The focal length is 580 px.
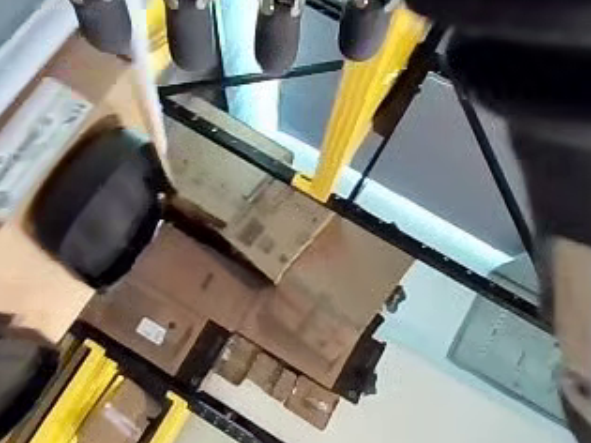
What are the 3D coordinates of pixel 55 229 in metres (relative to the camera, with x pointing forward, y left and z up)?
(0.436, 0.187, -0.007)

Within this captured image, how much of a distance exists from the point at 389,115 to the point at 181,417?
1.340m

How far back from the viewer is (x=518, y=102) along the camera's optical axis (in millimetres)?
85

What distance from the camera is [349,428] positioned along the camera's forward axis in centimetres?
222.3

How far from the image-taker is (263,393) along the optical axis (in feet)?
7.249

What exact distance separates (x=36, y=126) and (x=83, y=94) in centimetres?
4.5

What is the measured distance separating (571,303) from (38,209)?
0.409 meters

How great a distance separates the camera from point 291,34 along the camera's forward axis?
0.168m

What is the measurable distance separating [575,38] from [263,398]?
2261mm

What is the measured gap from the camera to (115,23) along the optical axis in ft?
0.474

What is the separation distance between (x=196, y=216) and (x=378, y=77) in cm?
118.9

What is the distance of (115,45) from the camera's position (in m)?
0.166

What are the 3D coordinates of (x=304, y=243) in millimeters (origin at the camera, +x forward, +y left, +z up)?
(1709, -23, -66)

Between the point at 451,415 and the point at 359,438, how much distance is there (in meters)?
0.362

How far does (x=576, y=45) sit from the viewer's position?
0.250ft

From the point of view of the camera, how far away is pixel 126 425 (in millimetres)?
1853

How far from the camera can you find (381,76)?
786mm

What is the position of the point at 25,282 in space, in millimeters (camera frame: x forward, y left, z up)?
(465, 226, -52)
